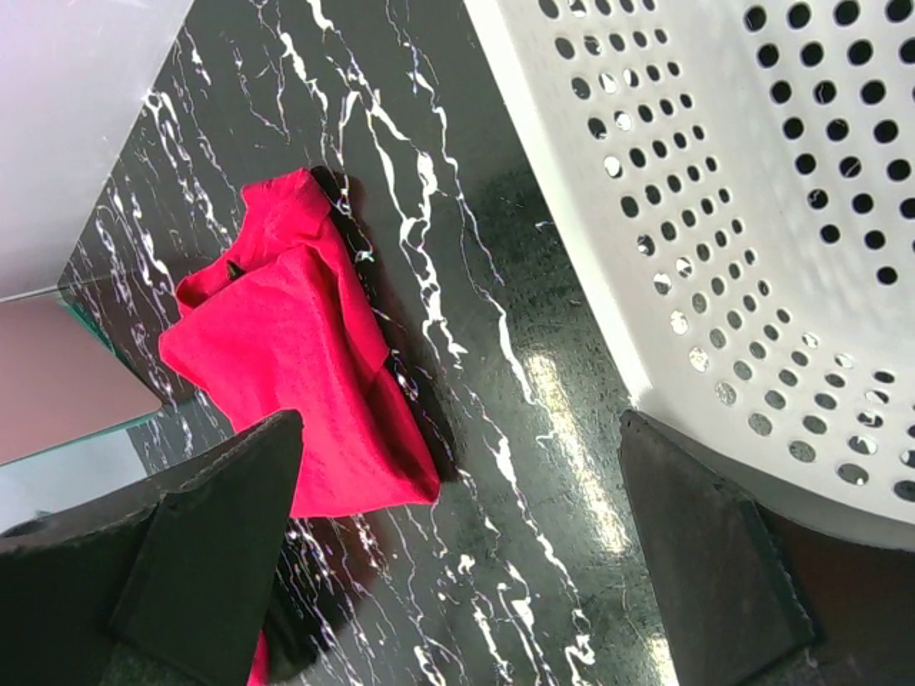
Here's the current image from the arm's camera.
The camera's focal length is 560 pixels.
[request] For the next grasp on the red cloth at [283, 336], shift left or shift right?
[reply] left
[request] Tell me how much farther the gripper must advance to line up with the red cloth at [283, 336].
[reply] 167 mm
